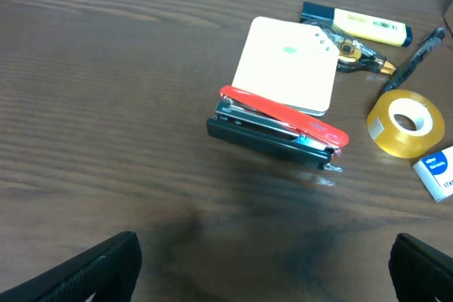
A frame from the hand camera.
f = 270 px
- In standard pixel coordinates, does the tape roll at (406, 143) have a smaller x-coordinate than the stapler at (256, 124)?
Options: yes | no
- no
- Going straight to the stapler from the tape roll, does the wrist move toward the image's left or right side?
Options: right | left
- left
